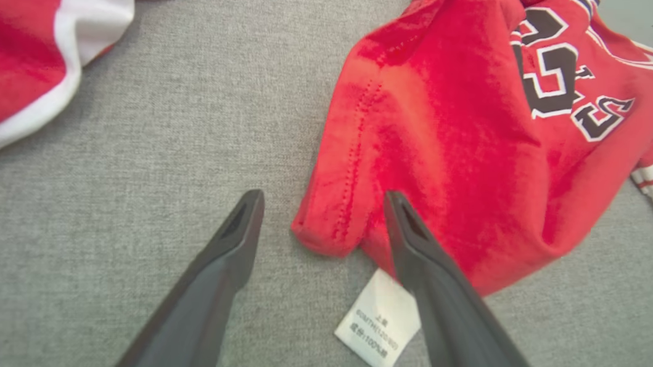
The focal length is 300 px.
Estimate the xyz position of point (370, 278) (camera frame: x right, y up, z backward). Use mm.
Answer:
(17, -37, -118)

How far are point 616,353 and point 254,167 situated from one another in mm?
190

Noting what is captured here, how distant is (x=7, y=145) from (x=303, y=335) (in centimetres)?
12.4

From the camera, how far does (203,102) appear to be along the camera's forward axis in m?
0.128

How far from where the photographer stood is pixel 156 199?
10.6 cm

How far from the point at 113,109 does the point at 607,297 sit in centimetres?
24.4

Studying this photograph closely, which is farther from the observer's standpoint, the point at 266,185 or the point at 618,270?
the point at 618,270

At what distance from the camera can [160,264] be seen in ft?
0.324

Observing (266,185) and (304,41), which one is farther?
(304,41)

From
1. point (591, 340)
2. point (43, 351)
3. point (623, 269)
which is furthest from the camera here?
point (623, 269)

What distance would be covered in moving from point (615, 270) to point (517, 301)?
73mm

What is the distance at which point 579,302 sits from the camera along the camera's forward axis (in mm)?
143

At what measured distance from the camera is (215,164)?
11.8 cm

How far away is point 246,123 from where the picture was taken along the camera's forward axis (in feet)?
0.426

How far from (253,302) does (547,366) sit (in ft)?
0.418

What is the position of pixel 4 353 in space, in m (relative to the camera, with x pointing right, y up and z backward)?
(-0.094, -0.050, -0.078)

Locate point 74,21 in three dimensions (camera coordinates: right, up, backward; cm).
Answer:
(-8.7, 5.6, -9.7)

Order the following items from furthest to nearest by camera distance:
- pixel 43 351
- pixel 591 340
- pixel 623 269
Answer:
1. pixel 623 269
2. pixel 591 340
3. pixel 43 351

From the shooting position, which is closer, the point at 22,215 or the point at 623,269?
the point at 22,215

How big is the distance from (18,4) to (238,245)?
4.36 inches

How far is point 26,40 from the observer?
93 millimetres

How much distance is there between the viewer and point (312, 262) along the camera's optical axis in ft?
0.375

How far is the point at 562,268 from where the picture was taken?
146mm
